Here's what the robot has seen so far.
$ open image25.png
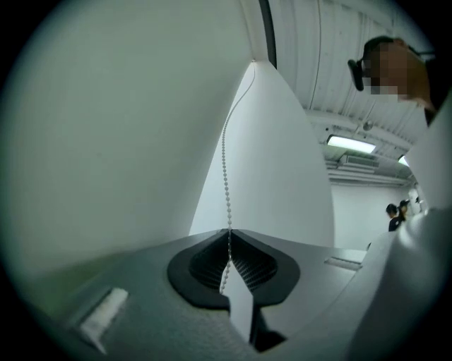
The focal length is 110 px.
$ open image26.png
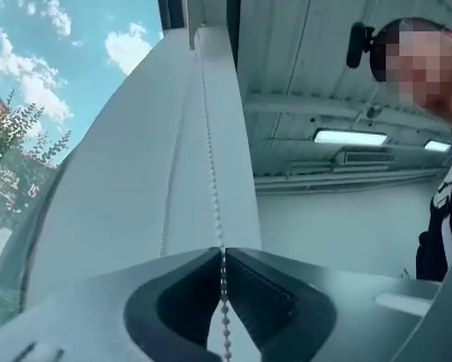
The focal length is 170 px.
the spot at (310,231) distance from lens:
254 cm
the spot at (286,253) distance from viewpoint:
243 cm
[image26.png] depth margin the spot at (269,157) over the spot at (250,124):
53 cm
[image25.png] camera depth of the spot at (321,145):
169 cm
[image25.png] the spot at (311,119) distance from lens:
120 cm
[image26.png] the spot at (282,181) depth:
249 cm
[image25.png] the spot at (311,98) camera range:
107 cm
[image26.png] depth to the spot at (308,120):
190 cm
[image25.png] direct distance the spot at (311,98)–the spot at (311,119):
32 cm
